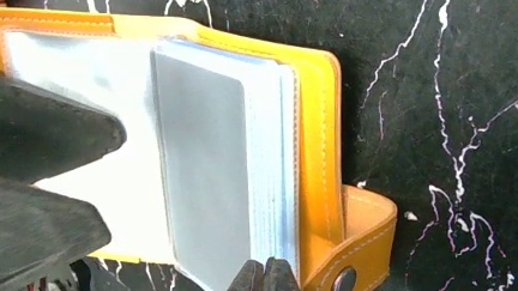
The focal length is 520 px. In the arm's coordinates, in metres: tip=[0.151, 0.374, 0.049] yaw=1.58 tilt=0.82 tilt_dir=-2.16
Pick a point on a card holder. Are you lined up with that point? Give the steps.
Card holder: pixel (348, 216)
Spot straight below the gripper: (305, 246)
Gap right in the picture ≈ 0.011 m
Gap up in the picture ≈ 0.012 m
Picture right, in the arm's axes = (cos(yaw), sin(yaw)) = (cos(1.58), sin(1.58)) = (-0.009, 1.000)
Picture up, in the arm's axes = (-sin(yaw), cos(yaw)) = (-1.000, -0.009)
Move = gap right × picture right + gap up × picture up = 0.011 × (-0.009, 1.000) + 0.012 × (-1.000, -0.009) = (-0.012, 0.011) m
Goal = tip + move = (0.151, 0.374) + (-0.012, 0.011) = (0.139, 0.385) m
Length of the move = √((-0.012)² + 0.011²) = 0.016 m
Lined up (within 0.02 m)? 0.016 < 0.02, so yes
